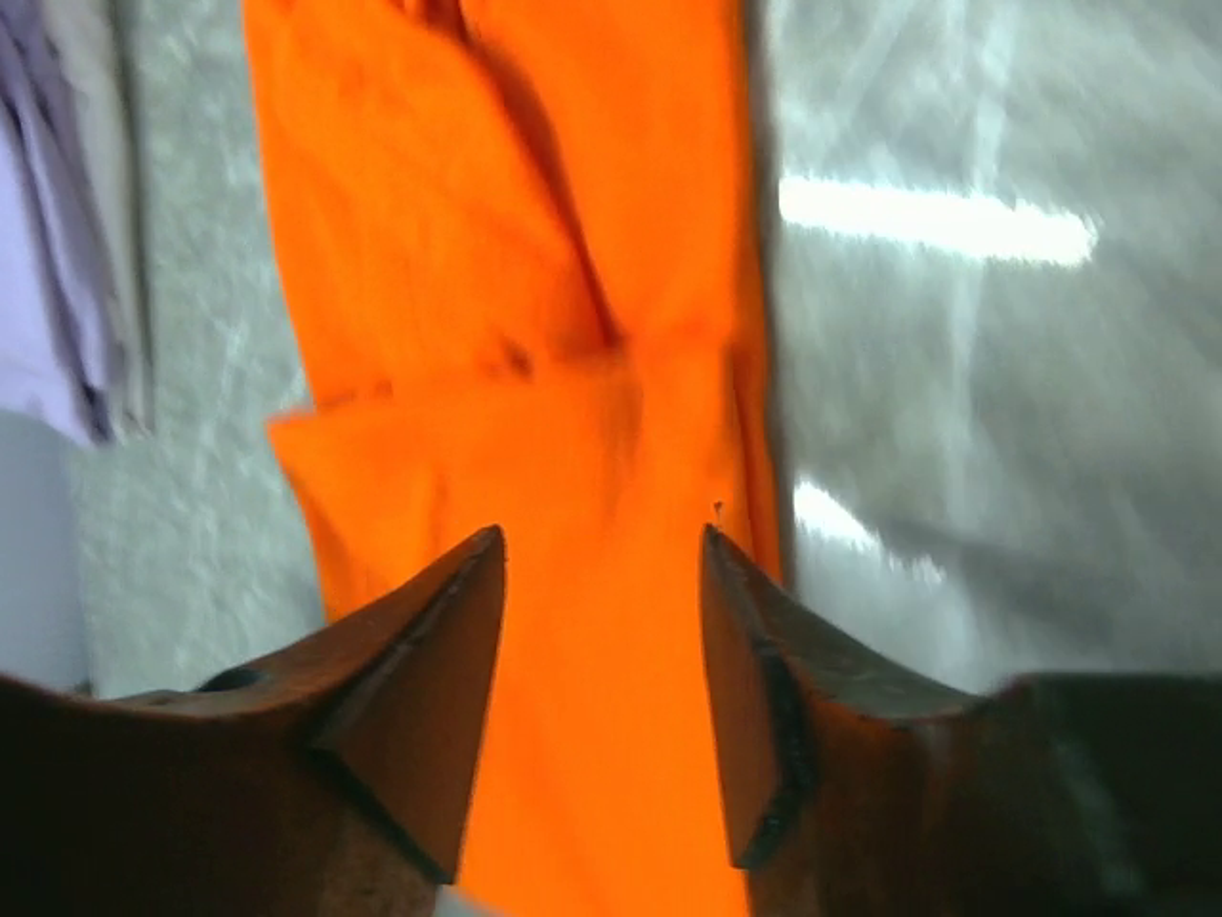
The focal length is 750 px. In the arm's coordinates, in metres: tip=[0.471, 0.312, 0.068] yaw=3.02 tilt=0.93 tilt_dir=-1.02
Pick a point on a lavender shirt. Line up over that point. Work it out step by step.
Lavender shirt: at (58, 342)
Going straight down, the gripper lands at: (697, 512)
Gap right in the picture: about -0.367 m
Gap up in the picture: about 0.030 m
Picture right, in the arm's axes = (cos(yaw), sin(yaw)) = (cos(3.02), sin(3.02)) = (-0.993, 0.121)
Picture up, in the arm's axes = (-sin(yaw), cos(yaw)) = (-0.121, -0.993)
Move = gap right * picture right + gap up * picture up = -0.367 * (-0.993, 0.121) + 0.030 * (-0.121, -0.993) = (0.361, -0.074) m
Goal = tip + move = (0.471, 0.312) + (0.361, -0.074) = (0.832, 0.238) m
Distance to move = sqrt(0.361^2 + (-0.074)^2) = 0.369 m
Lined up already (within 0.02 m)? 0.369 >= 0.02, so no
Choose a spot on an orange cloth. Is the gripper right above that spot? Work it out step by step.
Orange cloth: at (510, 182)
Going straight down, the gripper lands at: (697, 512)
Gap right in the picture: about -0.056 m
Gap up in the picture: about 0.079 m
Picture right, in the arm's axes = (cos(yaw), sin(yaw)) = (cos(3.02), sin(3.02)) = (-0.993, 0.121)
Picture up, in the arm's axes = (-sin(yaw), cos(yaw)) = (-0.121, -0.993)
Move = gap right * picture right + gap up * picture up = -0.056 * (-0.993, 0.121) + 0.079 * (-0.121, -0.993) = (0.046, -0.085) m
Goal = tip + move = (0.471, 0.312) + (0.046, -0.085) = (0.517, 0.227) m
Distance to move = sqrt(0.046^2 + (-0.085)^2) = 0.097 m
Lined up (within 0.02 m)? 0.097 >= 0.02, so no
